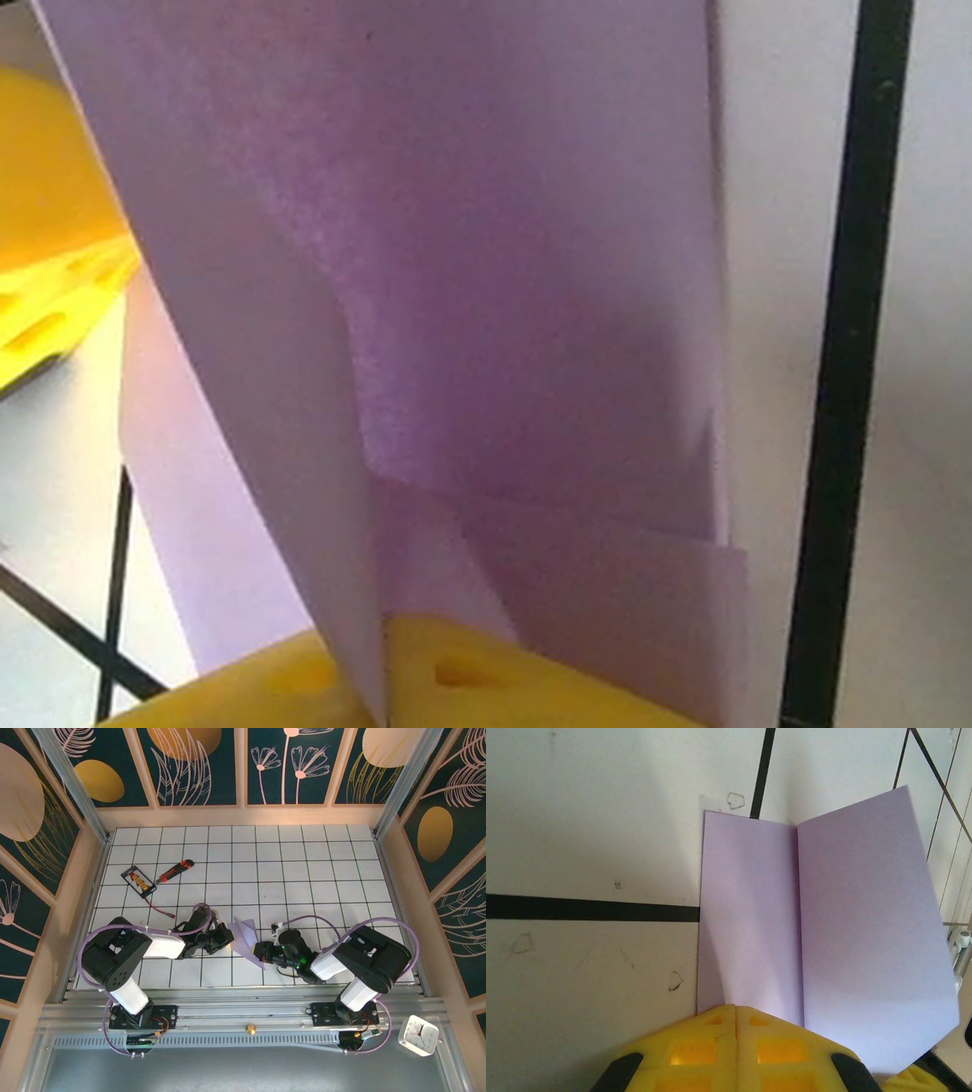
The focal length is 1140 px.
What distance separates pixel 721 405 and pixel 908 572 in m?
0.02

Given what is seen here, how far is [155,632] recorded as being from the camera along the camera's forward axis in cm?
14.6

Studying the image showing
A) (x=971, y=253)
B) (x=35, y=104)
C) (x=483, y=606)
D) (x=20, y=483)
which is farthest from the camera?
(x=20, y=483)

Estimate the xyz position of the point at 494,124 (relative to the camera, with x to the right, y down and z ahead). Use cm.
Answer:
(0.1, -2.1, 10.0)

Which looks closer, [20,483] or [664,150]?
[664,150]

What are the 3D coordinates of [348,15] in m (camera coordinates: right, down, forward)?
(-0.014, -0.034, 0.108)

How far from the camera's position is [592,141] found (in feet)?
0.31

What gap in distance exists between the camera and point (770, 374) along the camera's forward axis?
0.09 metres

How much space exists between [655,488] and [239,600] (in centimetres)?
6.1

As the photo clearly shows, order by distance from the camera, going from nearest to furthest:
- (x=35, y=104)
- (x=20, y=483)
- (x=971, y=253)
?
(x=971, y=253), (x=35, y=104), (x=20, y=483)

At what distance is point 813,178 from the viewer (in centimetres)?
8.4

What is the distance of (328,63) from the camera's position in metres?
0.11

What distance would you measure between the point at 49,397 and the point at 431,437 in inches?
3.67

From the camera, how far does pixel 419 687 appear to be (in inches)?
3.13

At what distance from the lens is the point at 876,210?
8.0cm

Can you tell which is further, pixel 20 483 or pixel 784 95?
pixel 20 483

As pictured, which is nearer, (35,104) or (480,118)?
(480,118)

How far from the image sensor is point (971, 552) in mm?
76

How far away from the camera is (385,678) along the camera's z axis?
0.08 m

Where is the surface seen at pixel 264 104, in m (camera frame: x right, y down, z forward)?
(-0.021, -0.025, 0.107)

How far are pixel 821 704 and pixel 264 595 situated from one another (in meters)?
0.07

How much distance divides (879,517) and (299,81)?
0.212 feet
